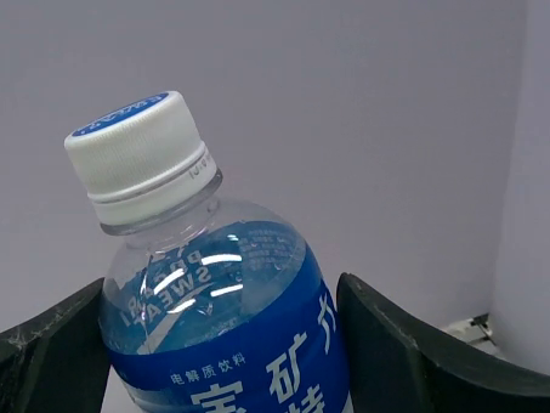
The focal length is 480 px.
- Tell me if the point at (147, 343) is farther away than the point at (469, 335). (yes/no)
- no
- Work out how far the point at (483, 255) is from the camera's viewpoint. Tell me briefly.
- Roughly 60.3cm from the viewpoint.
- How far away does the point at (152, 117) sit from the point where this was shot? Tell me briefly.
- The point at (152, 117) sits about 10.4cm away.
